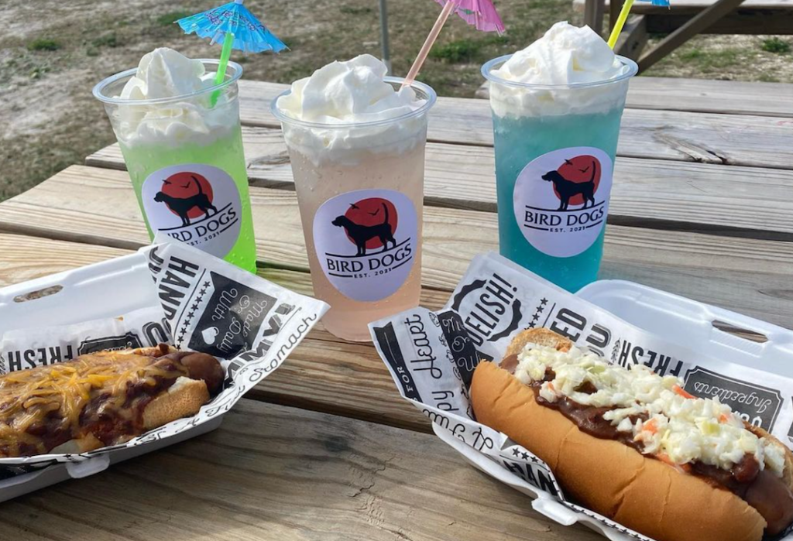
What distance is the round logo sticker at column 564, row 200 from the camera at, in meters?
about 0.688 m
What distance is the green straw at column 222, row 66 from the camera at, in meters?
about 0.704 m
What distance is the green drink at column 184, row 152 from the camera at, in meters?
about 0.701 m
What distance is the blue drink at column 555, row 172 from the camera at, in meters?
about 0.681 m
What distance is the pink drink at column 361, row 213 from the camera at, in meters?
about 0.669 m
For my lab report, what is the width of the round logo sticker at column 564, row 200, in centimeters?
about 6.0 cm
